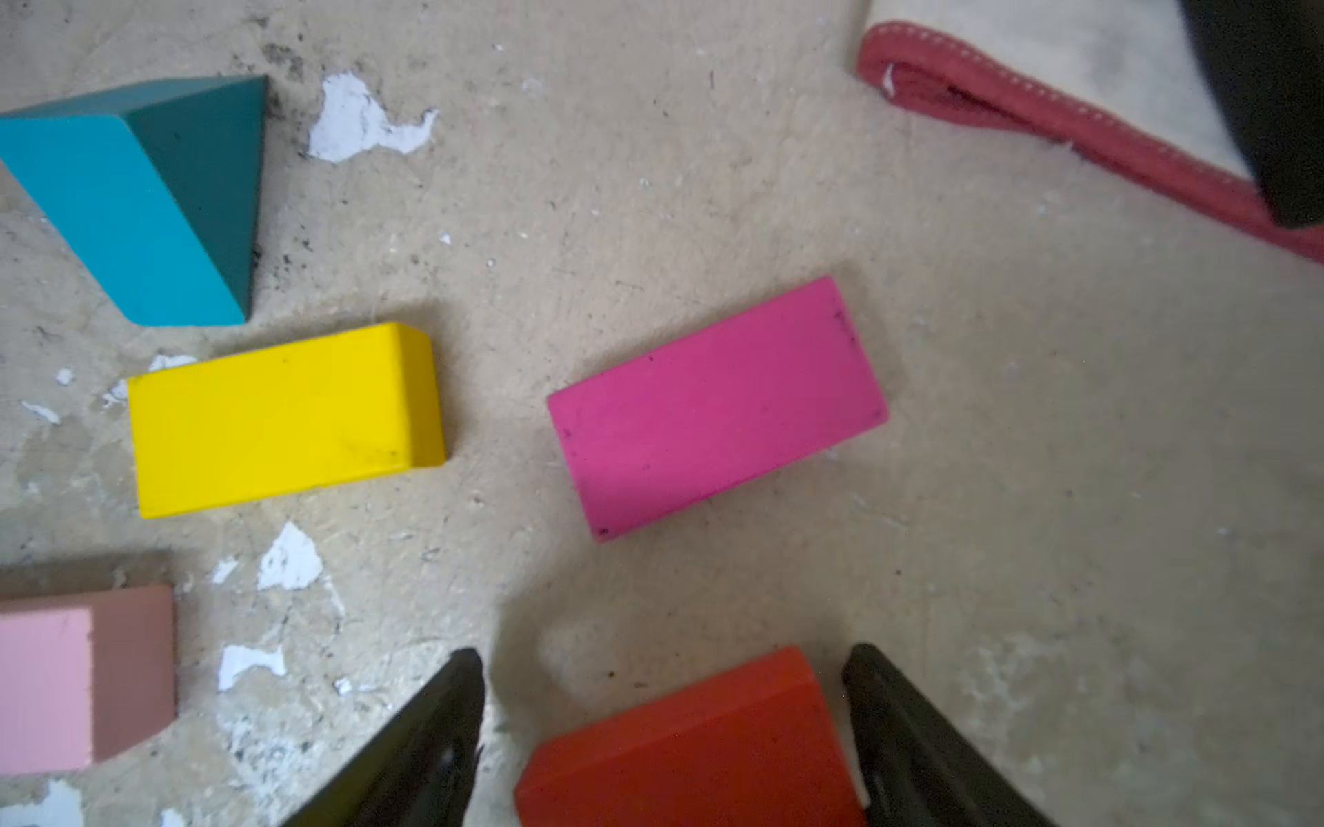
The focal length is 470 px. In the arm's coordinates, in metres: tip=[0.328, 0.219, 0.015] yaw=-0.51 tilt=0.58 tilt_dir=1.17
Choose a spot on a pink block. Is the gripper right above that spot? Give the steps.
Pink block: at (751, 394)
Where the gripper would land: (657, 664)
Offset right in the image ≈ 0.019 m
Offset up in the image ≈ 0.052 m
Image right, in the arm's axes = (cos(yaw), sin(yaw)) = (cos(-0.51), sin(-0.51)) = (0.873, -0.488)
Image up, in the arm's axes = (-sin(yaw), cos(yaw)) = (0.488, 0.873)
Move = offset right * image right + offset up * image up = 0.019 * (0.873, -0.488) + 0.052 * (0.488, 0.873) = (0.042, 0.036) m
New position = tip + move = (0.328, 0.219) + (0.042, 0.036) = (0.370, 0.255) m
Length of the move = sqrt(0.042^2 + 0.036^2) = 0.055 m
Lined up (within 0.02 m)? 0.055 >= 0.02, so no
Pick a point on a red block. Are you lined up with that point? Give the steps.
Red block: at (728, 753)
Where the gripper would land: (657, 664)
Offset right in the image ≈ 0.014 m
Offset up in the image ≈ -0.008 m
Image right, in the arm's axes = (cos(yaw), sin(yaw)) = (cos(-0.51), sin(-0.51)) = (0.873, -0.488)
Image up, in the arm's axes = (-sin(yaw), cos(yaw)) = (0.488, 0.873)
Move = offset right * image right + offset up * image up = 0.014 * (0.873, -0.488) + (-0.008) * (0.488, 0.873) = (0.008, -0.014) m
New position = tip + move = (0.328, 0.219) + (0.008, -0.014) = (0.336, 0.205) m
Length of the move = sqrt(0.008^2 + (-0.014)^2) = 0.016 m
Lined up (within 0.02 m)? 0.016 < 0.02, so yes
